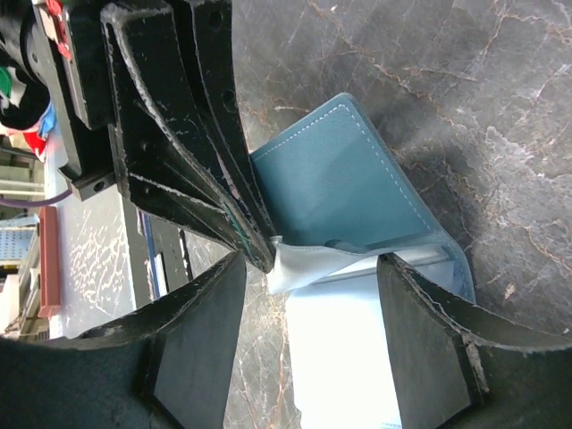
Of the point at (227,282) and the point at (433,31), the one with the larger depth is the point at (433,31).
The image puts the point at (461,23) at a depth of 15 cm.
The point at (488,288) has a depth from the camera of 14 cm.
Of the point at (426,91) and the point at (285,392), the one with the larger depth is the point at (285,392).
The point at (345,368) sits 18 cm from the camera.
